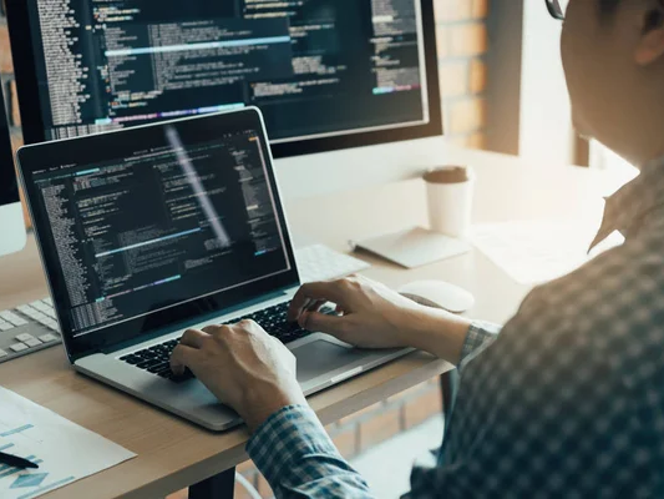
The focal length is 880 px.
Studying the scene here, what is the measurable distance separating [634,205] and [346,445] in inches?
65.8

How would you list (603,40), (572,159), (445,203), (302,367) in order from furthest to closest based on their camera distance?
(572,159), (445,203), (302,367), (603,40)

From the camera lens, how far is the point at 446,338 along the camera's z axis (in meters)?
0.99

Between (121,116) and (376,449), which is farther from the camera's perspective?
(376,449)

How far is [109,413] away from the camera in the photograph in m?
0.88

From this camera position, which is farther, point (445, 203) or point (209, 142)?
point (445, 203)

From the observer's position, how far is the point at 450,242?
1376mm

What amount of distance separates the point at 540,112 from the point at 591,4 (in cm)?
191

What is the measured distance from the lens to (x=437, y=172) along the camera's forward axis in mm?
1400

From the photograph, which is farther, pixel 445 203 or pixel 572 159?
pixel 572 159

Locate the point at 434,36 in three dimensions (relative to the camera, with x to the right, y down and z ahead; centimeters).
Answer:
(17, -35, 143)

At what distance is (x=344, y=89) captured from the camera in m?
1.37

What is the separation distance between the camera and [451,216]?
4.59 feet

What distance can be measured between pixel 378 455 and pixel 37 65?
4.16 ft

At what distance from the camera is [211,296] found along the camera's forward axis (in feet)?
3.59

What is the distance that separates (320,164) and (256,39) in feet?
0.70

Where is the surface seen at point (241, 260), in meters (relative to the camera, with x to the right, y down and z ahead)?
(-0.12, 0.01, 1.13)

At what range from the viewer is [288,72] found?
1322 mm

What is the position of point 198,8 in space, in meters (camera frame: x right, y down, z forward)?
(-0.19, -0.34, 1.24)

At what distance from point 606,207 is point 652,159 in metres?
0.11

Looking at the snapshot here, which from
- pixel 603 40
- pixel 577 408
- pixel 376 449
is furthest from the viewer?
pixel 376 449

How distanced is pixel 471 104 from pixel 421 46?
3.67ft

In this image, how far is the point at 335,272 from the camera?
126 cm
